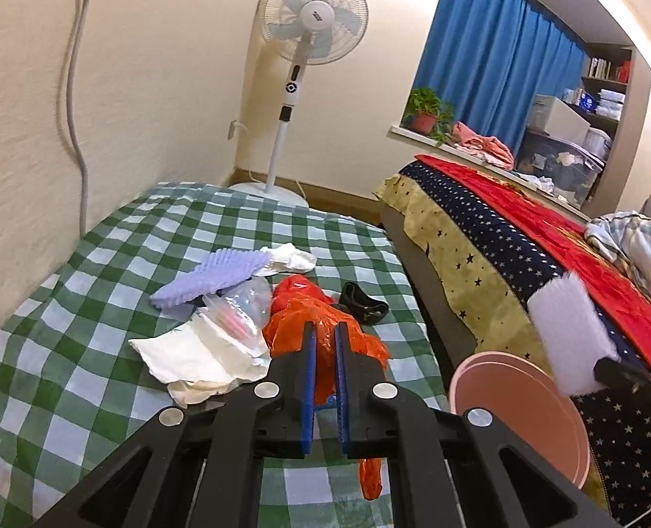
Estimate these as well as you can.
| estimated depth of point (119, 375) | 8 in. |
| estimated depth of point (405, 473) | 2 in. |
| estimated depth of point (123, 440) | 6 in. |
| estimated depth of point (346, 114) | 56 in. |
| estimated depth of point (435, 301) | 31 in. |
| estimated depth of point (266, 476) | 7 in. |
